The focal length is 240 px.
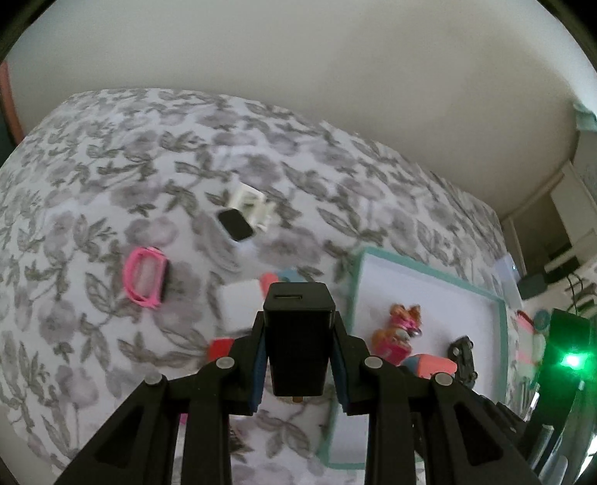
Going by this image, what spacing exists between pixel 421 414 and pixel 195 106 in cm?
50.9

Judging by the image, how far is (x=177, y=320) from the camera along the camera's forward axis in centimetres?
19.9

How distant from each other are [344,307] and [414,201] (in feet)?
0.772

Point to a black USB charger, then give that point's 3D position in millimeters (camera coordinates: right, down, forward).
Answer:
[298, 332], at (0, 40, 100)

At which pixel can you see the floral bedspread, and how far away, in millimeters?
(103, 178), 253 millimeters

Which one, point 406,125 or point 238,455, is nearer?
point 238,455

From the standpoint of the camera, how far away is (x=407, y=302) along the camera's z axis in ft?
0.867

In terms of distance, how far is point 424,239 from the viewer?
0.325 metres

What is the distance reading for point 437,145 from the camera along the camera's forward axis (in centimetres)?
43.4

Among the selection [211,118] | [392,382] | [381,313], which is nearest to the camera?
[392,382]

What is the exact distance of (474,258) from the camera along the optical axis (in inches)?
13.64

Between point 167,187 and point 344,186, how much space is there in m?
0.246

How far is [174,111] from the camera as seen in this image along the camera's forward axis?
1.164ft

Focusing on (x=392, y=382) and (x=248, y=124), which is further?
(x=248, y=124)

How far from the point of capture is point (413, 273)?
27.8 cm

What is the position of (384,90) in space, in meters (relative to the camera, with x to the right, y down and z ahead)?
(0.168, -0.303, 0.377)

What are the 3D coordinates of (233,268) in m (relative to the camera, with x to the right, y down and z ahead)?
(-0.068, 0.027, 0.239)

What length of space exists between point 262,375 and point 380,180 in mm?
359

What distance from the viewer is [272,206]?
28.7 centimetres
